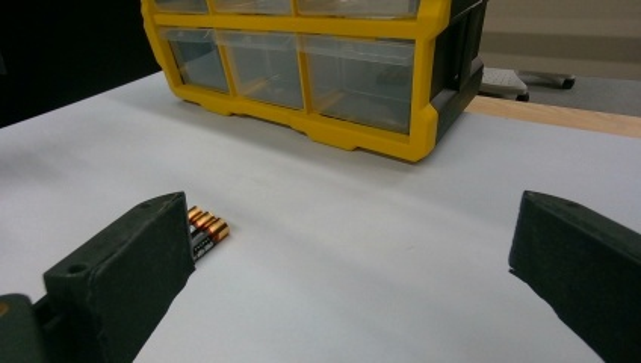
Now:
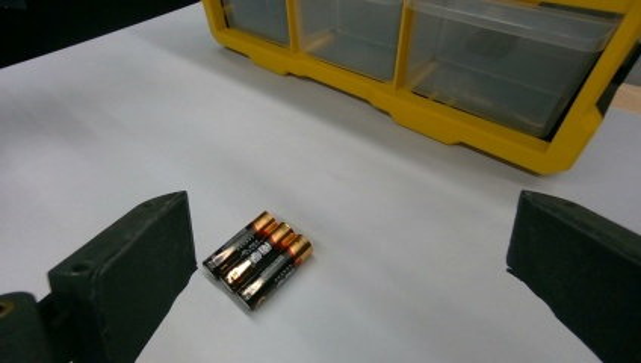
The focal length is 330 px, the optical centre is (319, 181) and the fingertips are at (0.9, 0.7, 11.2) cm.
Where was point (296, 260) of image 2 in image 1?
[215, 236]
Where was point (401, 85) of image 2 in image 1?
[311, 110]
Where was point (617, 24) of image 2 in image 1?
[414, 46]
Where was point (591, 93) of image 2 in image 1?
[417, 93]
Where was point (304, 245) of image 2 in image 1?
[222, 226]
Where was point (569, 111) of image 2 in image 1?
[411, 109]
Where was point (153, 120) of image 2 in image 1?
[117, 158]
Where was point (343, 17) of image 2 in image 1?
[274, 67]
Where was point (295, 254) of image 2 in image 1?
[214, 232]
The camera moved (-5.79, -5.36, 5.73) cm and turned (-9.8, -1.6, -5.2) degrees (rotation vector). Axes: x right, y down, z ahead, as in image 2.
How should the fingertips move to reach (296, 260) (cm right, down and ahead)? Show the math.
In image 1: (215, 236)
Lens distortion: small
Without the rotation = (215, 236) rotated by (9.8, 1.6, 5.2) degrees = (224, 170)
Disparity in y = 170 - 260 = -90 px
Pixels from centre = 170 - 181 = -11 px
Depth = (focal length * move down - pixels from centre * move ahead) / disparity = (330 * (-5.36) - (-11) * 5.73) / (-90) = (-1768.8 - (-63.03)) / (-90) = -1705.77 / (-90) = 19.0 cm
Right of the camera = (x - centre x) * depth / focal length = (296 - 319) * 19.0 / 330 = -1.3 cm
Down from the camera = (y - centre y) * depth / focal length = (260 - 181) * 19.0 / 330 = 4.5 cm
From the fingertips = (right, down, depth) - fingertips = (-1.3, 4.5, 19.0) - (0.9, 0.7, 11.2) = (-2.2, 3.8, 7.8) cm
Between the fingers? no
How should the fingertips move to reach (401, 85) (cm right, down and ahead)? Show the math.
In image 1: (311, 110)
Lens distortion: small
Without the rotation = (311, 110) rotated by (9.8, 1.6, 5.2) degrees = (330, 48)
Disparity in x = 330 - 401 = -71 px
Pixels from centre = 330 - 319 = 11 px
Depth = (focal length * move right - pixels from centre * move ahead) / disparity = (330 * (-5.79) - 11 * 5.73) / (-71) = (-1910.7 - 63.03) / (-71) = -1973.73 / (-71) = 27.8 cm
Right of the camera = (x - centre x) * depth / focal length = (401 - 319) * 27.8 / 330 = 6.9 cm
Down from the camera = (y - centre y) * depth / focal length = (85 - 181) * 27.8 / 330 = -8.1 cm
From the fingertips = (right, down, depth) - fingertips = (6.9, -8.1, 27.8) - (0.9, 0.7, 11.2) = (6.0, -8.8, 16.6) cm
Between the fingers? no
